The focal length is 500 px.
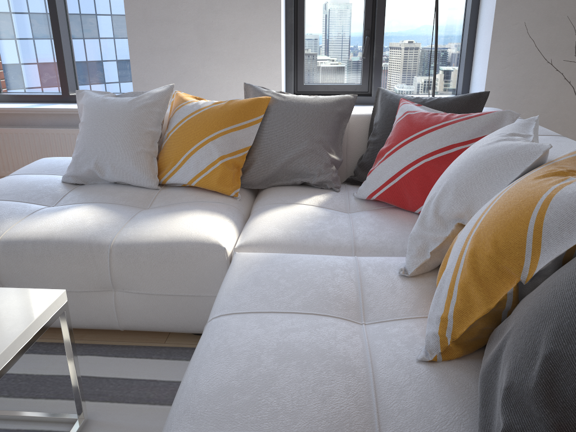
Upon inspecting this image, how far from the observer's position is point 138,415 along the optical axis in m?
1.49

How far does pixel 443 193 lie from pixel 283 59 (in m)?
2.26

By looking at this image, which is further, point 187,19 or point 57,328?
point 187,19

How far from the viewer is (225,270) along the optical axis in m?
1.70

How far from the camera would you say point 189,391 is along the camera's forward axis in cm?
100

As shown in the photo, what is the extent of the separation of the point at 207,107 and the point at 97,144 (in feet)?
1.71

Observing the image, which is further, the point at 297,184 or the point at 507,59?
the point at 507,59

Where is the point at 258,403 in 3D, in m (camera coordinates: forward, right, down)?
(0.94, -0.06, 0.35)

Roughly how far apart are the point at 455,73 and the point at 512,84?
527mm

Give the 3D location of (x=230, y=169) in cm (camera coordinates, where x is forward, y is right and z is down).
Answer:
(216, -25, -20)

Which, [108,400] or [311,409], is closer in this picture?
[311,409]

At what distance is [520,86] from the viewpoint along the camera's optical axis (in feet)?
10.4

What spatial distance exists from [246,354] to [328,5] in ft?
9.96

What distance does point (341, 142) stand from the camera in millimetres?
2314

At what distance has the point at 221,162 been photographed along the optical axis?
2141 mm

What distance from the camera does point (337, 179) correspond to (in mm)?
2245

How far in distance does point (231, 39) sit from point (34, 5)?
1.61 metres

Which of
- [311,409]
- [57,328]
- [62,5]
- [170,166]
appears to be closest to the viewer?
[311,409]

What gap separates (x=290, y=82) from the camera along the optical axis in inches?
141

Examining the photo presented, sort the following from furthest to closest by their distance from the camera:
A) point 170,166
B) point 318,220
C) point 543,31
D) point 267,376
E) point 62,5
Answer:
point 62,5
point 543,31
point 170,166
point 318,220
point 267,376

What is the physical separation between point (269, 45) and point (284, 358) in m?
2.54

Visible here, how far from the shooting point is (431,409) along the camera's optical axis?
93 cm

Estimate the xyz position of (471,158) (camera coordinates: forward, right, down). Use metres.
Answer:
(1.38, 0.51, -0.16)
